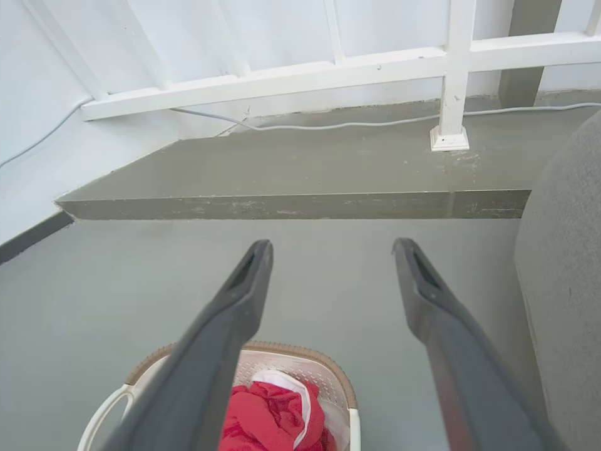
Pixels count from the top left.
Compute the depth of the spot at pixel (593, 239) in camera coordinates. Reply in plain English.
The camera is 21.8 cm from the spot at pixel (593, 239).
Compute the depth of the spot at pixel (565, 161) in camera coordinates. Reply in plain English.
The camera is 27.6 cm from the spot at pixel (565, 161).
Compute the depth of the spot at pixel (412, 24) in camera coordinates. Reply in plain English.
The camera is 65.7 cm from the spot at pixel (412, 24).
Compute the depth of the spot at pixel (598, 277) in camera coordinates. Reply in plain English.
The camera is 20.8 cm from the spot at pixel (598, 277).
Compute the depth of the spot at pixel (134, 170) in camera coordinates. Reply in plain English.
The camera is 88.0 cm from the spot at pixel (134, 170).
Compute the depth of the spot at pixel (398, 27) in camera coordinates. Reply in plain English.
The camera is 67.0 cm from the spot at pixel (398, 27).
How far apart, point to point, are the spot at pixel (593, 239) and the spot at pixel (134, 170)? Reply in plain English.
My estimate is 96.9 cm.
